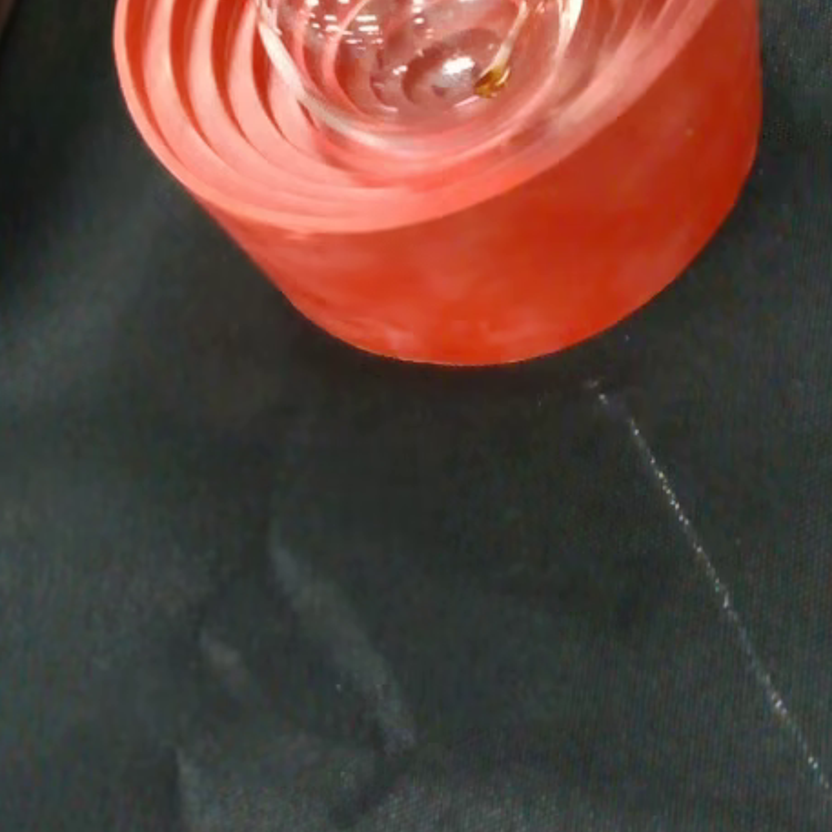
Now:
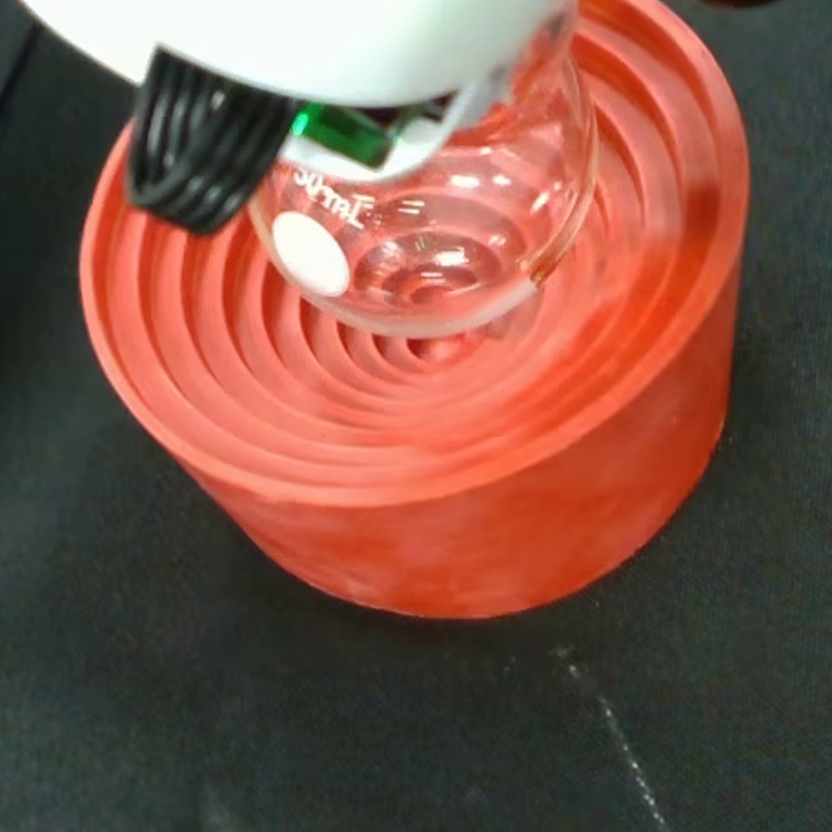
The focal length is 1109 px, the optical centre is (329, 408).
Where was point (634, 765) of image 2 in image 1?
[660, 475]
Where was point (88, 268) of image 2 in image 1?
[122, 39]
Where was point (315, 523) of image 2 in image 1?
[343, 257]
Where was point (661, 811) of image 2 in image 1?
[686, 513]
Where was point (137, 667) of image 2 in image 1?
[201, 431]
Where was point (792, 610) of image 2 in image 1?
[817, 325]
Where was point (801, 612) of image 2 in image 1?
[826, 326]
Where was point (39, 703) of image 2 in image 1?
[116, 469]
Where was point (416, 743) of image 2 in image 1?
[457, 476]
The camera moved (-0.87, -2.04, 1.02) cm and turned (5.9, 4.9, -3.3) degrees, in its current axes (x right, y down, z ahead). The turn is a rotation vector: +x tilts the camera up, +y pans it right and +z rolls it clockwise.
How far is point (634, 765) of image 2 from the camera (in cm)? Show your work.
Same point in image 1: (660, 475)
Lens distortion: small
Without the rotation = (660, 475) rotated by (-5.9, -4.9, 3.3) degrees = (555, 604)
Shift in y = 604 - 765 = -161 px
Pixels from centre = 604 - 408 = 196 px
Depth = (focal length × move down - pixels from centre × move ahead) / shift = (1109 × (-2.04) - 196 × 1.02) / (-161) = (-2262.36 - 199.92) / (-161) = -2462.28 / (-161) = 15.3 cm
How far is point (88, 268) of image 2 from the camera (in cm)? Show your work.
Same point in image 1: (122, 39)
Lens distortion: small
Without the rotation = (122, 39) rotated by (-5.9, -4.9, 3.3) degrees = (48, 143)
Shift in y = 143 - 268 = -125 px
Pixels from centre = 143 - 408 = -265 px
Depth = (focal length × move down - pixels from centre × move ahead) / shift = (1109 × (-2.04) - (-265) × 1.02) / (-125) = (-2262.36 - (-270.3)) / (-125) = -1992.06 / (-125) = 15.9 cm
